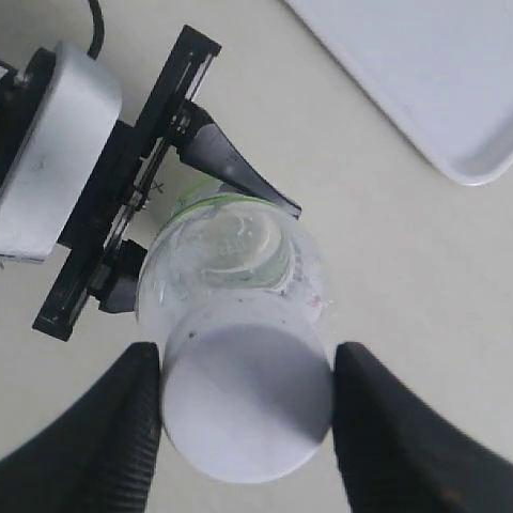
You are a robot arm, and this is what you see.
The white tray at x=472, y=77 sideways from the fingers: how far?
My estimate is 15.9 cm to the right.
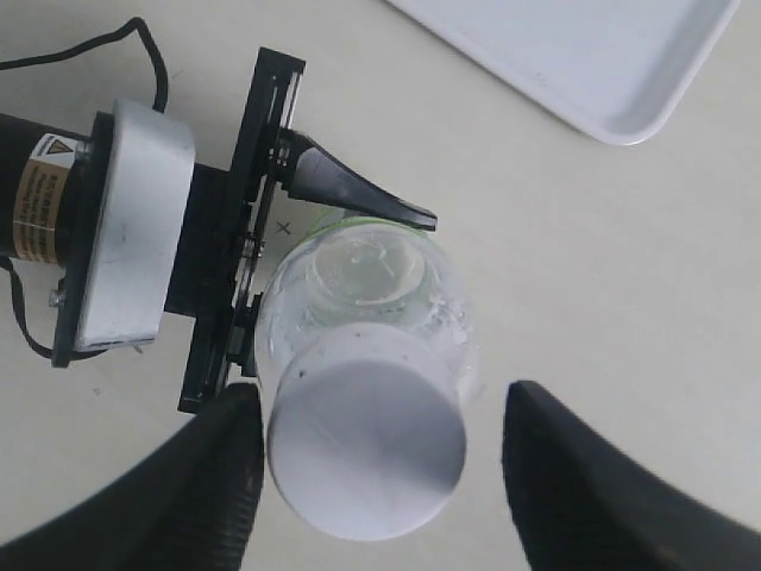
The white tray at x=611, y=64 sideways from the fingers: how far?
My estimate is 14.0 cm to the right.
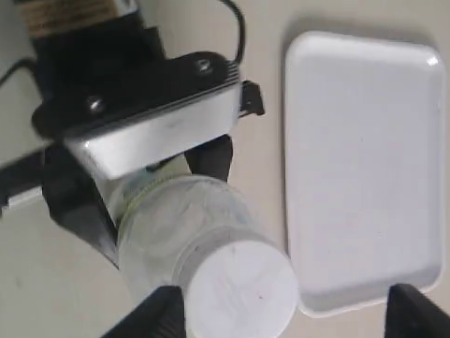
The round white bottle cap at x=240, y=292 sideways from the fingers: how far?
My estimate is 1.5 cm to the left.
